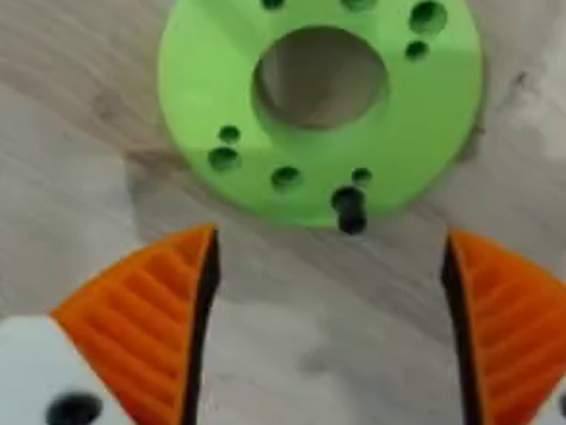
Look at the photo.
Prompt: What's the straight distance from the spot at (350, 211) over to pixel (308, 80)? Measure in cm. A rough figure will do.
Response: 4 centimeters.

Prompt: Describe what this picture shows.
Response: Two orange gripper fingers are open near a flat green ring with small holes in it and a small black peg at its lower edge, on a wood-grain surface.

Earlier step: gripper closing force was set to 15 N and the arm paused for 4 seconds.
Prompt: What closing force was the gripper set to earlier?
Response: 15 N

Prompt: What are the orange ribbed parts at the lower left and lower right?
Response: Gripper fingers

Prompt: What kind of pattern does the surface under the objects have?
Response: Wood grain

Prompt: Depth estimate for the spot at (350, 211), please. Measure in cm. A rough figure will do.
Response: 20 centimeters.

